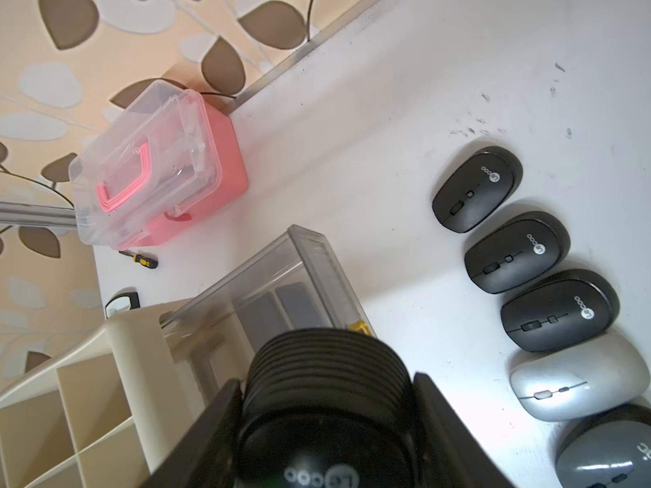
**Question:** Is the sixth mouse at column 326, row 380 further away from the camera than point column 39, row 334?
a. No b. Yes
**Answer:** a. No

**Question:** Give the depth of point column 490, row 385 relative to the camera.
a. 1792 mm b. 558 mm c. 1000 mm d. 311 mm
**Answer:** d. 311 mm

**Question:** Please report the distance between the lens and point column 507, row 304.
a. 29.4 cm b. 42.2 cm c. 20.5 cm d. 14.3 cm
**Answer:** a. 29.4 cm

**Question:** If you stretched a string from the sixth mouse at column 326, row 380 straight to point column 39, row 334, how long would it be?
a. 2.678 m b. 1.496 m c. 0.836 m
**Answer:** c. 0.836 m

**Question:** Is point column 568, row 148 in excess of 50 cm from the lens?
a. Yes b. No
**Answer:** b. No

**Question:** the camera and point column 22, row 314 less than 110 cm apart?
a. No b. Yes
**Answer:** b. Yes

